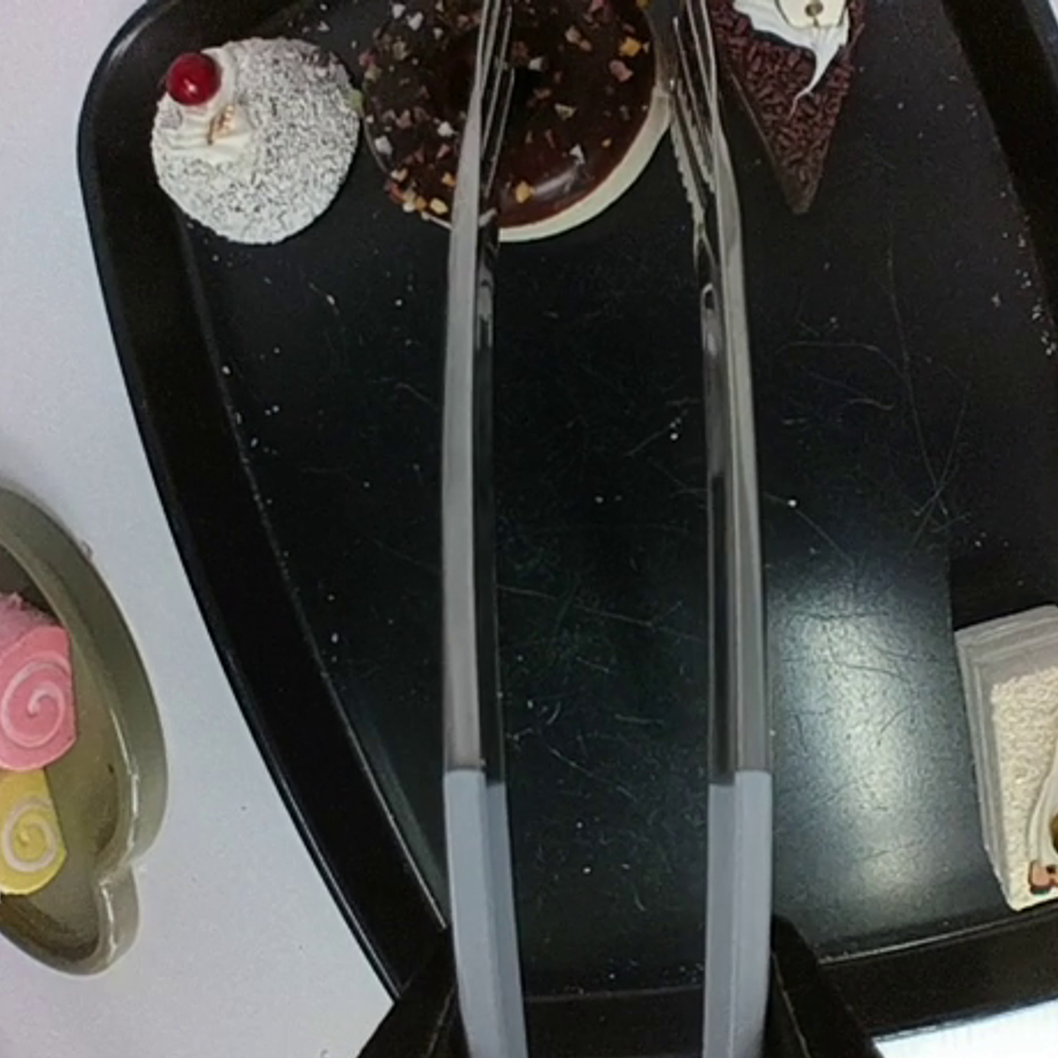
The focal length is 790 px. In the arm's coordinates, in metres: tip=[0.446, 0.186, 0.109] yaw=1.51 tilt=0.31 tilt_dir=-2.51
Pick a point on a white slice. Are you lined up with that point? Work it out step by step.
White slice: at (1043, 750)
Where the gripper would land: (705, 664)
Offset right in the picture ≈ 0.078 m
Offset up in the picture ≈ -0.005 m
Picture right, in the arm's axes = (cos(yaw), sin(yaw)) = (cos(1.51), sin(1.51)) = (0.061, 0.998)
Picture up, in the arm's axes = (-sin(yaw), cos(yaw)) = (-0.998, 0.061)
Move = offset right × picture right + offset up × picture up = 0.078 × (0.061, 0.998) + (-0.005) × (-0.998, 0.061) = (0.010, 0.078) m
Goal = tip + move = (0.446, 0.186) + (0.010, 0.078) = (0.456, 0.264) m
Distance to move = √(0.010² + 0.078²) = 0.079 m
Lined up (within 0.02 m)? 0.079 ≥ 0.02, so no
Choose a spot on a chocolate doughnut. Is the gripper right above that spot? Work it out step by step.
Chocolate doughnut: at (561, 104)
Where the gripper would land: (705, 664)
Offset right in the picture ≈ -0.023 m
Offset up in the picture ≈ 0.126 m
Picture right, in the arm's axes = (cos(yaw), sin(yaw)) = (cos(1.51), sin(1.51)) = (0.061, 0.998)
Picture up, in the arm's axes = (-sin(yaw), cos(yaw)) = (-0.998, 0.061)
Move = offset right × picture right + offset up × picture up = -0.023 × (0.061, 0.998) + 0.126 × (-0.998, 0.061) = (-0.127, -0.015) m
Goal = tip + move = (0.446, 0.186) + (-0.127, -0.015) = (0.319, 0.171) m
Distance to move = √((-0.127)² + (-0.015)²) = 0.128 m
Lined up (within 0.02 m)? 0.128 ≥ 0.02, so no
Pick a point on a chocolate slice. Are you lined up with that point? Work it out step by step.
Chocolate slice: at (791, 81)
Where the gripper would land: (705, 664)
Offset right in the picture ≈ 0.021 m
Offset up in the picture ≈ 0.130 m
Picture right, in the arm's axes = (cos(yaw), sin(yaw)) = (cos(1.51), sin(1.51)) = (0.061, 0.998)
Picture up, in the arm's axes = (-sin(yaw), cos(yaw)) = (-0.998, 0.061)
Move = offset right × picture right + offset up × picture up = 0.021 × (0.061, 0.998) + 0.130 × (-0.998, 0.061) = (-0.128, 0.029) m
Goal = tip + move = (0.446, 0.186) + (-0.128, 0.029) = (0.318, 0.215) m
Distance to move = √((-0.128)² + 0.029²) = 0.131 m
Lined up (within 0.02 m)? 0.131 ≥ 0.02, so no
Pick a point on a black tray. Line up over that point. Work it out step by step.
Black tray: at (895, 462)
Where the gripper would land: (705, 664)
Offset right in the picture ≈ 0.045 m
Offset up in the picture ≈ 0.052 m
Picture right, in the arm's axes = (cos(yaw), sin(yaw)) = (cos(1.51), sin(1.51)) = (0.061, 0.998)
Picture up, in the arm's axes = (-sin(yaw), cos(yaw)) = (-0.998, 0.061)
Move = offset right × picture right + offset up × picture up = 0.045 × (0.061, 0.998) + 0.052 × (-0.998, 0.061) = (-0.049, 0.048) m
Goal = tip + move = (0.446, 0.186) + (-0.049, 0.048) = (0.397, 0.234) m
Distance to move = √((-0.049)² + 0.048²) = 0.069 m
Already lined up (within 0.02 m)? 0.069 ≥ 0.02, so no
